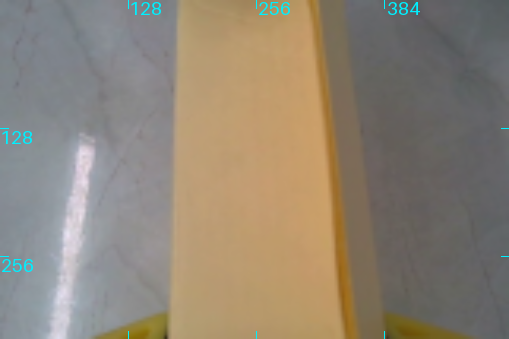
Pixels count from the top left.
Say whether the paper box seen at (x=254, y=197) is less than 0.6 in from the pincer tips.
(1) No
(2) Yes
1
